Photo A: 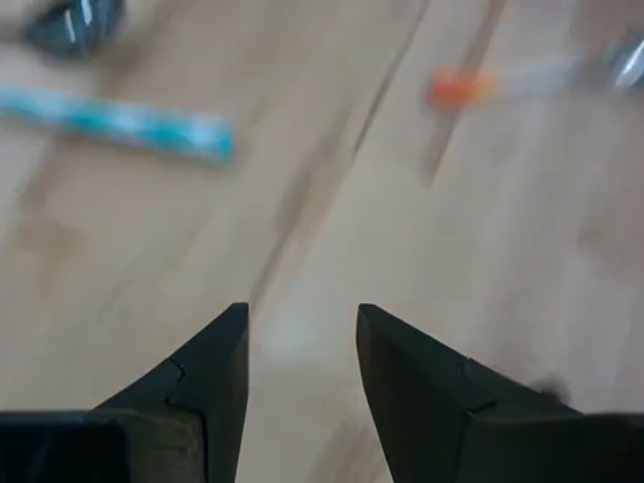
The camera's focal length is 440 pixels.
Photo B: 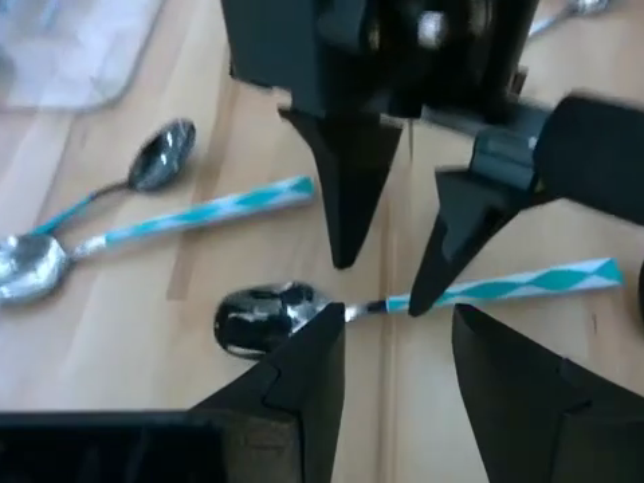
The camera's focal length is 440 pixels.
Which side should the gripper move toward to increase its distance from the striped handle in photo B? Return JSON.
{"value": "left"}
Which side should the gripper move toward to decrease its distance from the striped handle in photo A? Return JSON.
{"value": "left"}
